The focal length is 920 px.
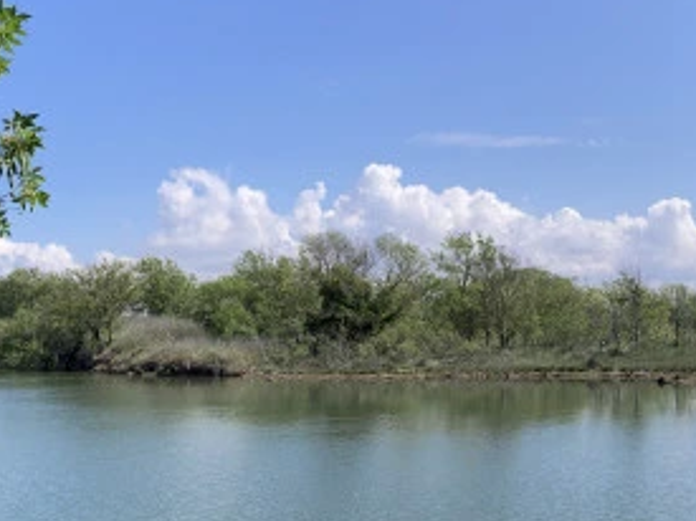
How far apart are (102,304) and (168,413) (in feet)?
70.6

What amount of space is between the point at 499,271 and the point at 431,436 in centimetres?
2344

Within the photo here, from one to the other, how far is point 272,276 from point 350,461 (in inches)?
1198

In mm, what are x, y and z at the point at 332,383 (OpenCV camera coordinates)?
(-509, 4391, 32468)

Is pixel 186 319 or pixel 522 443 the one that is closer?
pixel 522 443

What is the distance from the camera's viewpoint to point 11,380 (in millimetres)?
35596

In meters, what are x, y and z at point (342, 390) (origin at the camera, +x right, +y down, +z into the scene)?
(-0.14, 4.20, 29.19)

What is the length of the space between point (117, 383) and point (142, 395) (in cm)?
669

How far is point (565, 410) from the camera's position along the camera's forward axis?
869 inches

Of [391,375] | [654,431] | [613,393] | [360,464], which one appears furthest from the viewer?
[391,375]

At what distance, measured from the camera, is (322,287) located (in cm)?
3746

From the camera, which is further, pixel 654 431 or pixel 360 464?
pixel 654 431

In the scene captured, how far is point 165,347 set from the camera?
3875cm

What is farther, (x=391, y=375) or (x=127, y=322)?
(x=127, y=322)

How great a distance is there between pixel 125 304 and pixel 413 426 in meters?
26.9

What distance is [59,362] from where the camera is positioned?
4348 cm

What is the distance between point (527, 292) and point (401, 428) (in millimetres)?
22410

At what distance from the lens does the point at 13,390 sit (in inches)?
1182

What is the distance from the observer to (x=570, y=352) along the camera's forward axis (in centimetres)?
3520

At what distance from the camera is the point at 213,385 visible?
32.3m

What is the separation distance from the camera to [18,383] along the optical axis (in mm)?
34084

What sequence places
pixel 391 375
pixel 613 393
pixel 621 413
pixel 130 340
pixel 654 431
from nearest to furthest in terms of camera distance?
pixel 654 431 → pixel 621 413 → pixel 613 393 → pixel 391 375 → pixel 130 340

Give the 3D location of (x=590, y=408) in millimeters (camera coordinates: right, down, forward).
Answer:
(6179, 3765, 22651)
